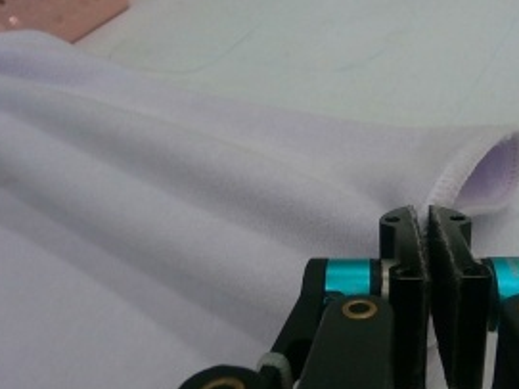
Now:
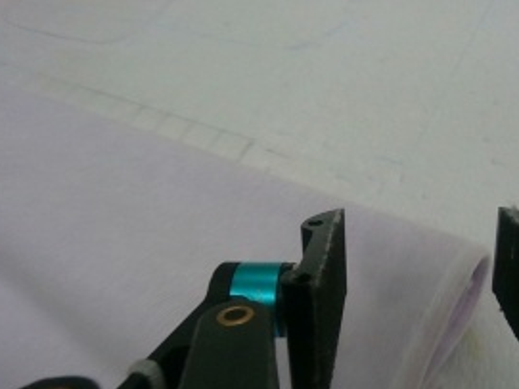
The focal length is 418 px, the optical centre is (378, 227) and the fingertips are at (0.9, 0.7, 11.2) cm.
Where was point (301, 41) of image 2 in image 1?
[348, 64]
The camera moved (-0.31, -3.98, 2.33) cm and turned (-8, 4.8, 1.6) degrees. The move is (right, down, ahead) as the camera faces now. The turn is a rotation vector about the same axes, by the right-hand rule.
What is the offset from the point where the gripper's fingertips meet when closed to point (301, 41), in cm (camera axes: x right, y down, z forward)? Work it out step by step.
In image 1: (348, 64)
Lens distortion: small
Corrected for the turn = (348, 64) rotated by (8, -4.8, -1.6) degrees = (303, -8)
Parallax in y = -8 - 41 = -49 px
Pixels from centre = -8 - 227 = -235 px
Depth = (focal length × move down - pixels from centre × move ahead) / parallax = (418 × (-3.98) - (-235) × 2.33) / (-49) = (-1663.64 - (-547.55)) / (-49) = -1116.09 / (-49) = 22.8 cm
Right of the camera = (x - centre x) × depth / focal length = (301 - 378) × 22.8 / 418 = -4.2 cm
Down from the camera = (y - centre y) × depth / focal length = (41 - 227) × 22.8 / 418 = -10.1 cm
Offset = (right, down, depth) - fingertips = (-4.2, -10.1, 22.8) - (0.9, 0.7, 11.2) = (-5.1, -10.8, 11.6) cm
Between the fingers? no
